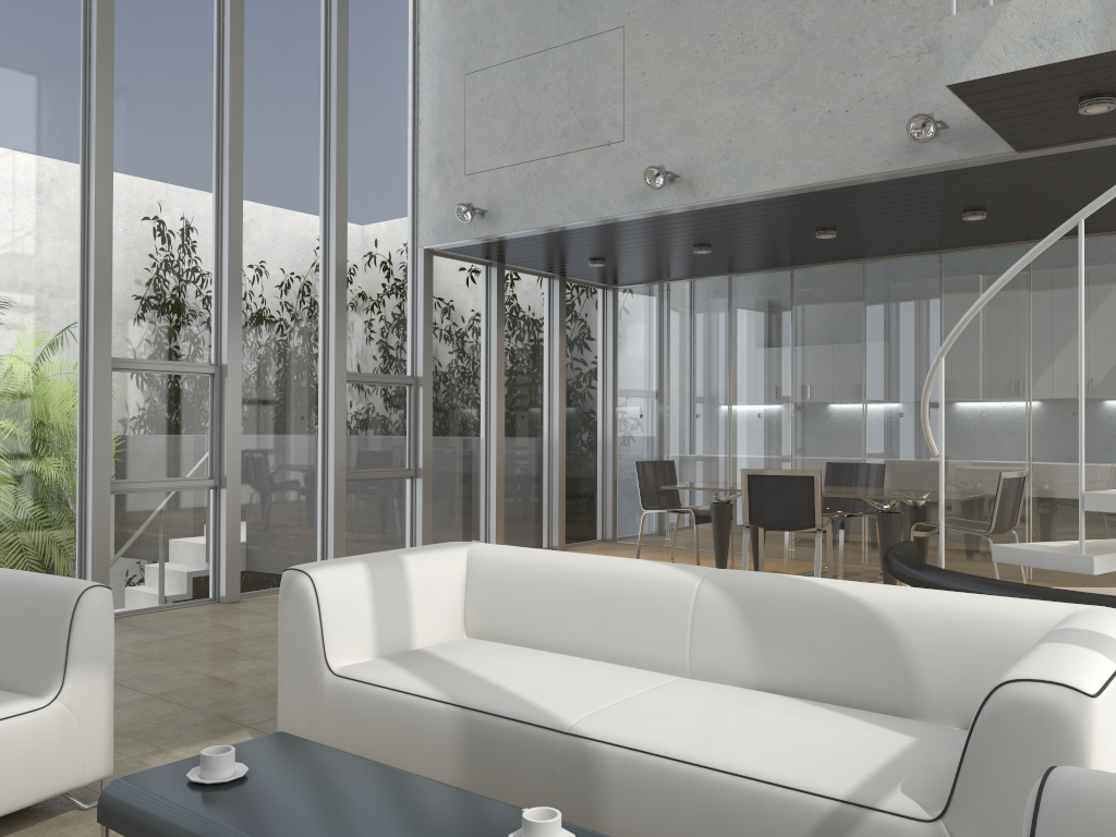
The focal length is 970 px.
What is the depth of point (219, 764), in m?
2.198
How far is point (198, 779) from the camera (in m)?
2.212
